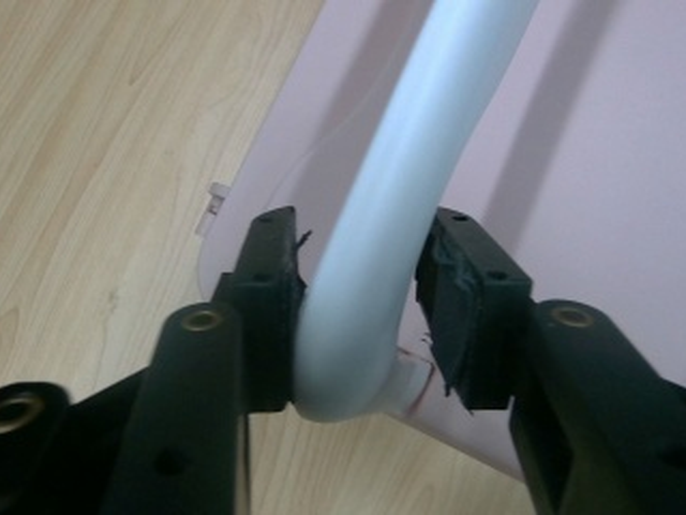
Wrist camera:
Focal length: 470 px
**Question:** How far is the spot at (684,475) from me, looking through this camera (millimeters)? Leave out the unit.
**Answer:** 49

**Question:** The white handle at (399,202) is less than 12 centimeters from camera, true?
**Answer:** Yes.

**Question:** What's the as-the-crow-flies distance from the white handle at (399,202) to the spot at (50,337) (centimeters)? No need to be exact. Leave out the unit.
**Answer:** 30

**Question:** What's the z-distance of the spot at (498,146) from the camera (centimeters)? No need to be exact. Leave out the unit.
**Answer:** 18

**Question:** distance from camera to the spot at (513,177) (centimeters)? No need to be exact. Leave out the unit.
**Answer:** 18

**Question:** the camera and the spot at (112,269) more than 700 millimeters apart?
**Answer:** No.

